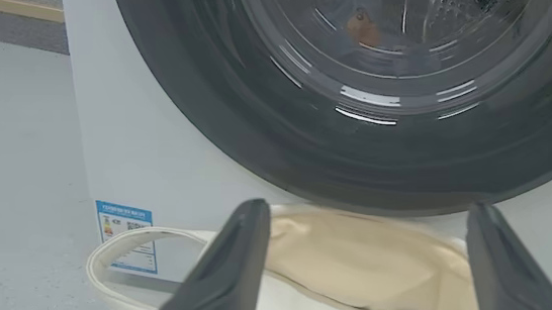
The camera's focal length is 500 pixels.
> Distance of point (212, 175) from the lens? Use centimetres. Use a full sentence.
In this image, the depth of point (212, 175) is roughly 57.9 cm.
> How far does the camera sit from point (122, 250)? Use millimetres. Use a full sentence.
Point (122, 250) appears at a camera distance of 534 mm.
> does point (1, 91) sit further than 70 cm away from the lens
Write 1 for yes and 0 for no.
1
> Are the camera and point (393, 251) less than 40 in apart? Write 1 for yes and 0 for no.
1
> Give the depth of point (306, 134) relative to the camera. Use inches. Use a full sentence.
Looking through the camera, point (306, 134) is about 19.0 in away.
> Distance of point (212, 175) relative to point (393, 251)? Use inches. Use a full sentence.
The real-world distance between point (393, 251) and point (212, 175) is approximately 8.6 in.
